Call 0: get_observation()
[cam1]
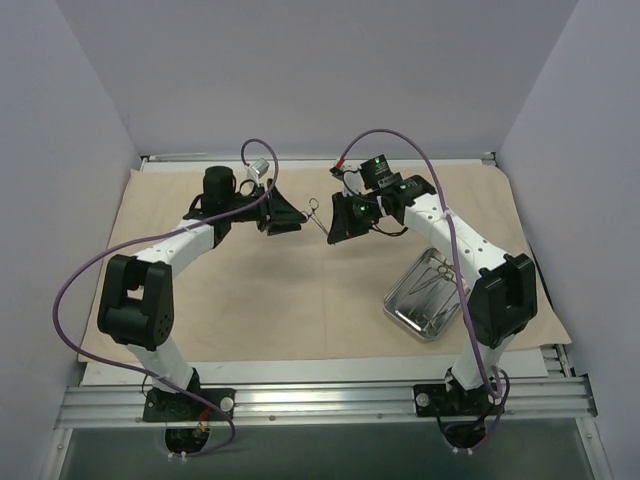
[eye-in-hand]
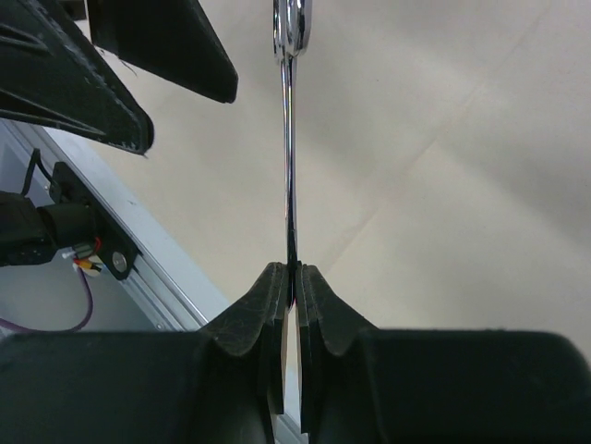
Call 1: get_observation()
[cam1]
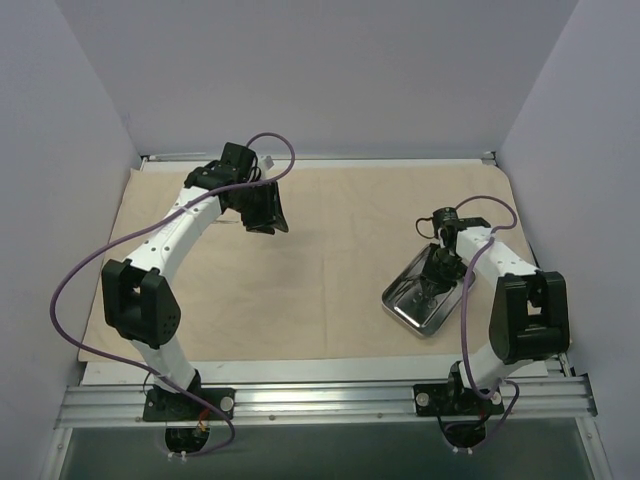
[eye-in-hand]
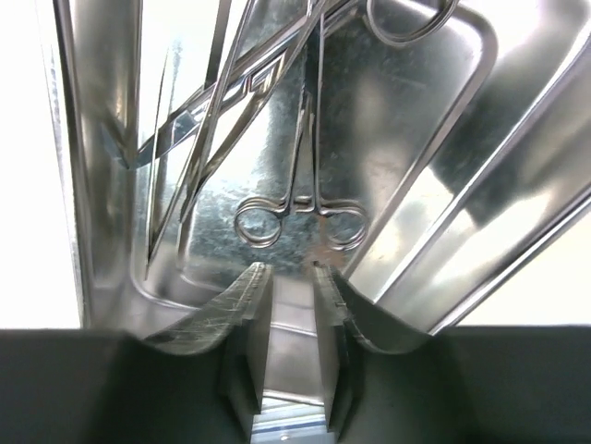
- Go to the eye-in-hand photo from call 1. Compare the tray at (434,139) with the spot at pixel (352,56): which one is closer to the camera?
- The spot at pixel (352,56).
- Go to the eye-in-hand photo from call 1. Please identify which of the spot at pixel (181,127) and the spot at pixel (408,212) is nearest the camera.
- The spot at pixel (181,127).
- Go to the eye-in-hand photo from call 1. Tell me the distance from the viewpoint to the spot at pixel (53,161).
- 15.7 centimetres.
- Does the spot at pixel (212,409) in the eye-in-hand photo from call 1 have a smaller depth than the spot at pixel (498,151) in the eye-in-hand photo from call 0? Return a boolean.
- True
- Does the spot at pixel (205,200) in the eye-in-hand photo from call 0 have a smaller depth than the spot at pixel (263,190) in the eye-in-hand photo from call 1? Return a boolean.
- False
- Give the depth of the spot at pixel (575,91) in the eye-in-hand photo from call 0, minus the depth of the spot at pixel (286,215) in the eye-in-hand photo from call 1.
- 5.0 centimetres.
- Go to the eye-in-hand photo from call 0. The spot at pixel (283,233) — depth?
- 35.9 centimetres.
